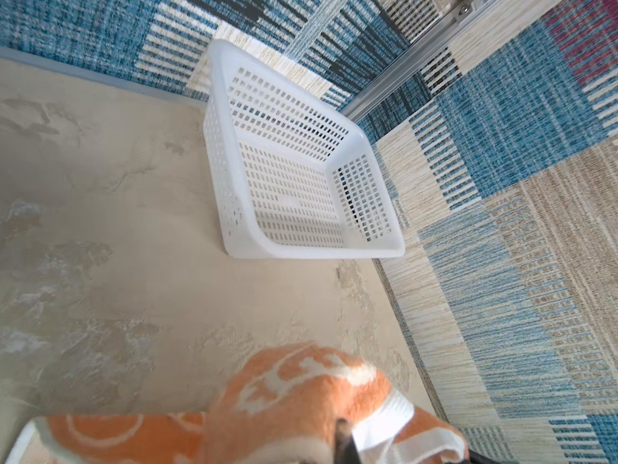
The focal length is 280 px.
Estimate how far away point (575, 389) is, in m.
0.498
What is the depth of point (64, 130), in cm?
27.4
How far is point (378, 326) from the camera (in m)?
0.555
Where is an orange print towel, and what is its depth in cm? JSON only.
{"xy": [276, 432], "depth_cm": 8.3}
